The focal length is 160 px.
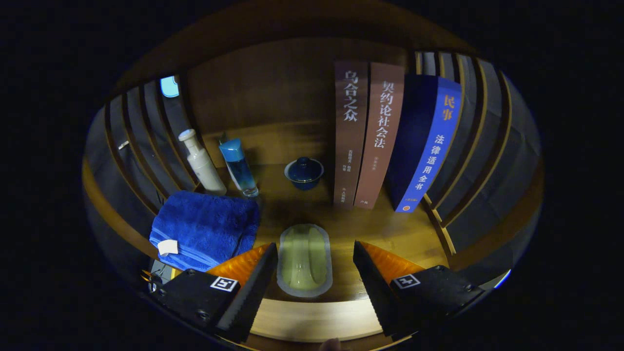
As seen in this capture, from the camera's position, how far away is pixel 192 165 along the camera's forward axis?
239 millimetres

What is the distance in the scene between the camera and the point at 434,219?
226 mm

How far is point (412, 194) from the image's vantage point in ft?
0.74

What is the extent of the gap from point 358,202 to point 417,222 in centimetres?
12.2

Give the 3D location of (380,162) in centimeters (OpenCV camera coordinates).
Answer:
(8.8, -3.1, 20.2)

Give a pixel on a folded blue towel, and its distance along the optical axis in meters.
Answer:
(204, 228), 0.181 meters

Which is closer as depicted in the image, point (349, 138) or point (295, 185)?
point (349, 138)

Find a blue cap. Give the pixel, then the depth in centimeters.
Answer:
(231,151), 22.7 centimeters

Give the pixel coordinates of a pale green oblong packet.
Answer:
[304,260]

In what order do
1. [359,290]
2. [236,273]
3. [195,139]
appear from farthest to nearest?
1. [195,139]
2. [359,290]
3. [236,273]

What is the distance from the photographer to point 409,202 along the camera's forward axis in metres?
0.24

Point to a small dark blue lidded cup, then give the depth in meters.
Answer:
(304, 173), 0.291 meters

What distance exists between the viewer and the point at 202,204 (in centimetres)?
21.4

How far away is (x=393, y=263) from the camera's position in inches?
3.65

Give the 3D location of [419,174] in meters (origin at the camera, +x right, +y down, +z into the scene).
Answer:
(0.148, -0.012, 0.195)

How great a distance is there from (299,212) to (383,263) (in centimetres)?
20.2

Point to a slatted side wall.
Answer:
(480,146)

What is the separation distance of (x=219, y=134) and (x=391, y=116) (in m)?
0.38

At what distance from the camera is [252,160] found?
1.308 feet

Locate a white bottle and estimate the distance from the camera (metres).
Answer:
(201,164), 0.247 metres

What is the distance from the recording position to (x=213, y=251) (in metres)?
0.15

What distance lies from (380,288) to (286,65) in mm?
377

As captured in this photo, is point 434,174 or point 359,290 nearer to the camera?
point 359,290
